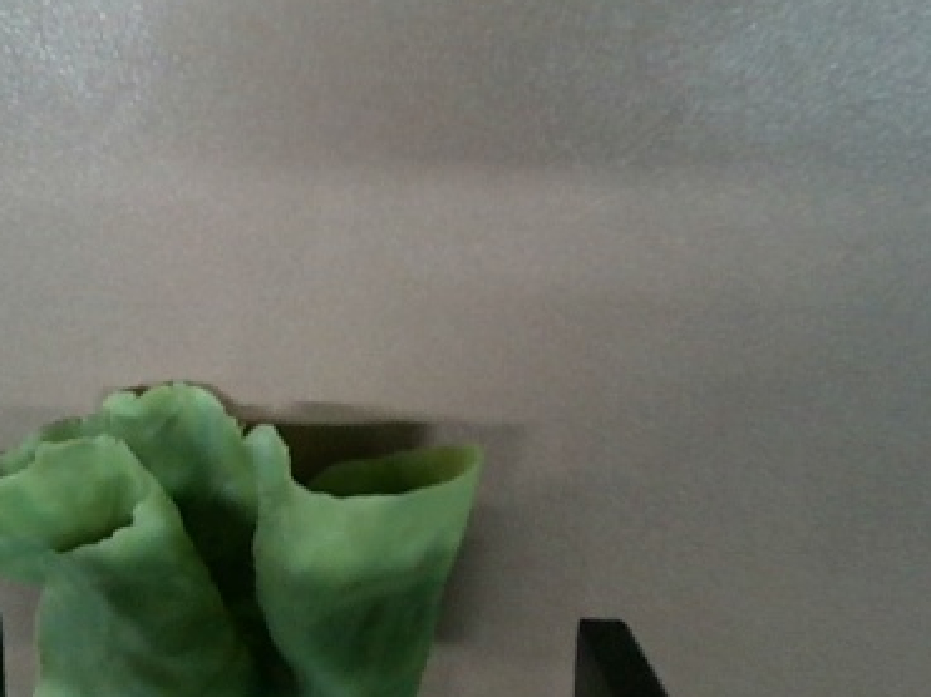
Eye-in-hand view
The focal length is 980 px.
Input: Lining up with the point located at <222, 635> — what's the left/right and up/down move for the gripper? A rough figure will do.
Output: Left: 0.01 m, then up: 0.01 m.
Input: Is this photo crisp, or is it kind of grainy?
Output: It's rather grainy and soft, with dim lighting.
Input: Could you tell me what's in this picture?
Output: Some rolled, thin green pieces with wavy edges sit at the lower left of a plain grayish-brown surface, with a dark gripper tip poking in at the bottom.
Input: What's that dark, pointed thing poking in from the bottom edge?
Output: It looks like the tip of one of the gripper's fingers.
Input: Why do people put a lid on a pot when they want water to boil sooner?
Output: The lid traps heat and steam, so the water warms up faster.
